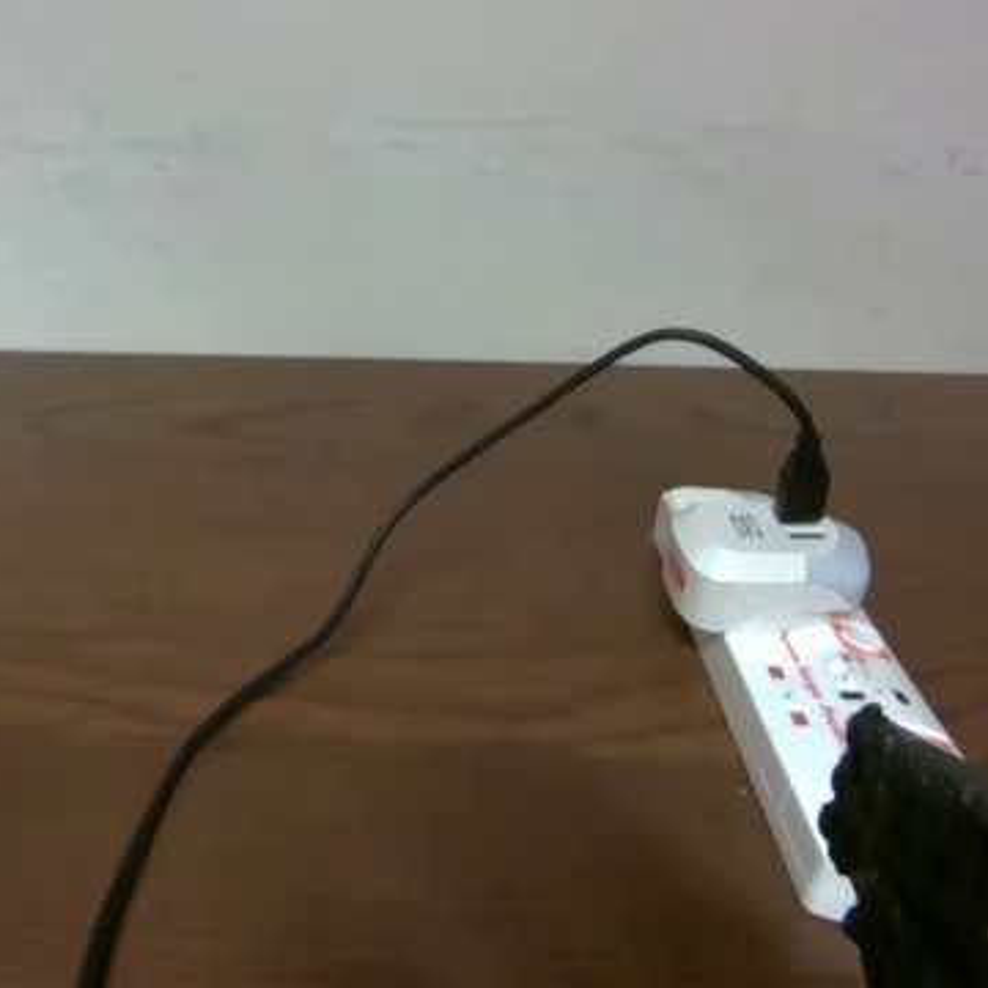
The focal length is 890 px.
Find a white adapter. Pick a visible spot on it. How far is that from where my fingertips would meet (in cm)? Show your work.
Where the fingertips would meet: pixel (363, 816), depth: about 9.5 cm
White adapter: pixel (767, 577), depth: about 31.9 cm
Ahead = object depth - fingertip depth = 31.9 - 9.5 = 22.4 cm
Right of the fingertips: about 14.5 cm
Down from the fingertips: about -0.3 cm
Distance = sqrt(ahead^2 + right^2 + down^2) = sqrt(22.4^2 + 14.5^2 + (-0.3)^2) = 26.7 cm
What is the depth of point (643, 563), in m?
0.42
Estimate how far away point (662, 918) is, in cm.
26.3
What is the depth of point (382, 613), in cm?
38.7
